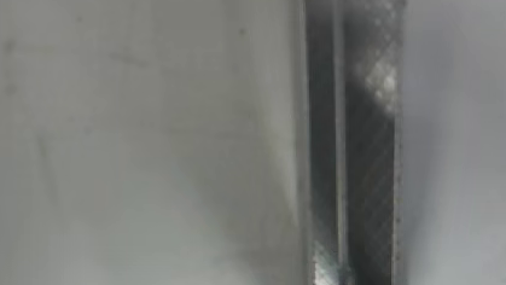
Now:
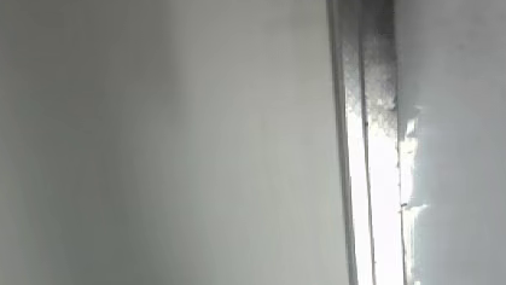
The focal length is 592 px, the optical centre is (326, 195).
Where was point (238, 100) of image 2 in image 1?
out of view
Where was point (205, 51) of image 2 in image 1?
[107, 263]
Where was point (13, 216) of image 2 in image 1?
out of view
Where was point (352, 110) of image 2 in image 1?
out of view
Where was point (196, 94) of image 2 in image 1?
out of view
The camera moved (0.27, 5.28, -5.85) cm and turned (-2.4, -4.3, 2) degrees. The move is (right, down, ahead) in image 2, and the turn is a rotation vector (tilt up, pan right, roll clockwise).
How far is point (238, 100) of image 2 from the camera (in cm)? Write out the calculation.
Match in image 1: out of view, so can't triangulate
Depth ≈ 18.5 cm
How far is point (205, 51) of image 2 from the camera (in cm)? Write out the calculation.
Match in image 1: (107, 263)
Lens distortion: small
With the camera's turn undone = (107, 263) rotated by (2.4, 4.3, -2) degrees = (159, 243)
Parallax in y = 243 - 51 = 192 px
Pixels from centre = 243 - 195 = 48 px
Depth = (focal length · move down - pixels from centre · move ahead) / parallax = (592 · 5.28 - 48 · (-5.85)) / 192 = (3125.76 - (-280.8)) / 192 = 3406.56 / 192 = 17.7 cm
